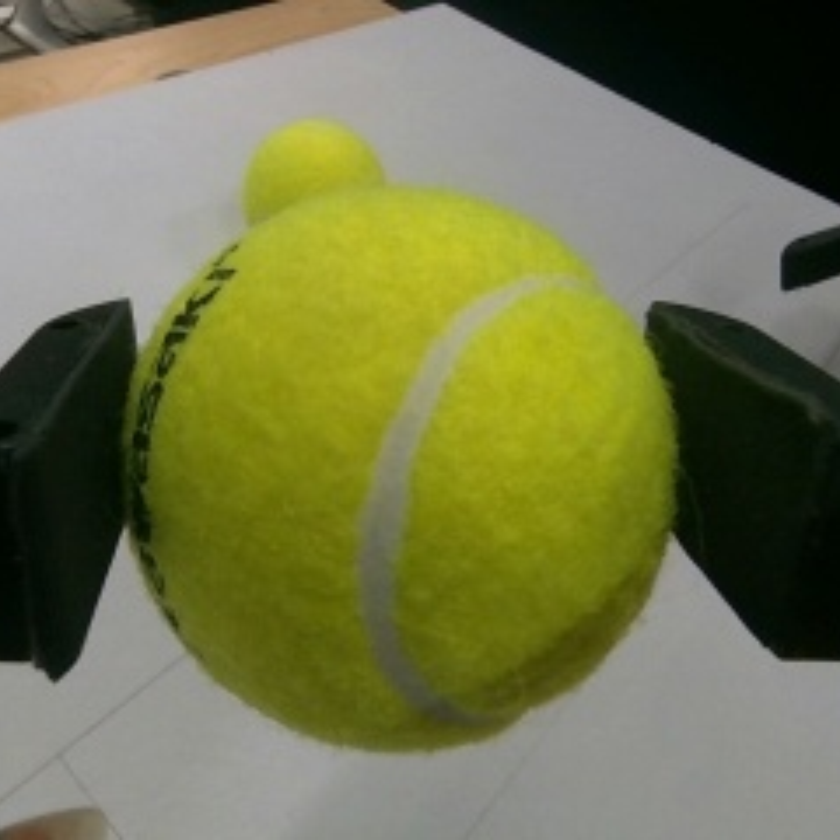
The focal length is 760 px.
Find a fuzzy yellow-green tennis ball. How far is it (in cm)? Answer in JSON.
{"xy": [397, 435], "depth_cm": 6.0}
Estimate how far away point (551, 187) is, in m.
0.45
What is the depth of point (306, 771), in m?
0.21
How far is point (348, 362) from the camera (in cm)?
6.2
